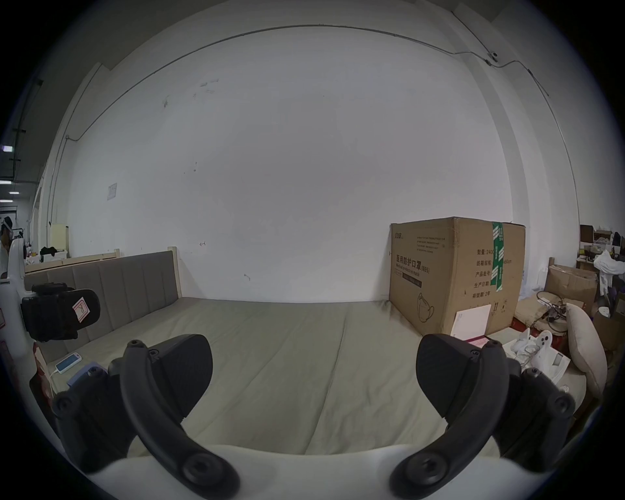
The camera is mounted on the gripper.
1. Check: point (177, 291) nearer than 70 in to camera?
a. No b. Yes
b.
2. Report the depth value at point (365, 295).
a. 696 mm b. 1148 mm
b.
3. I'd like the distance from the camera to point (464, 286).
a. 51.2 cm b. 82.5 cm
a.
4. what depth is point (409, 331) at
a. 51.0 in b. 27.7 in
b.
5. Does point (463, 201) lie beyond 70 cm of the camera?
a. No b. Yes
b.
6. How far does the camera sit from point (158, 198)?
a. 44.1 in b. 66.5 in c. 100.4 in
a.
